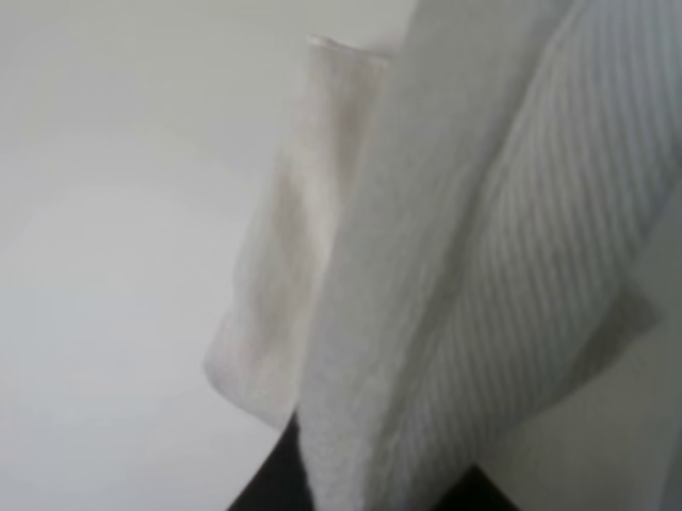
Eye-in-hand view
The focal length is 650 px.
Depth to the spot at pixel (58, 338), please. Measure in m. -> About 0.357m
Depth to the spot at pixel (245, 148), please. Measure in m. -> About 0.317m
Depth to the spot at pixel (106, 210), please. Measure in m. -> About 0.350m
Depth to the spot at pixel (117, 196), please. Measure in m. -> About 0.348m
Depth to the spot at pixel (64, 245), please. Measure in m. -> About 0.360m
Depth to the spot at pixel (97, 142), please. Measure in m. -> About 0.356m
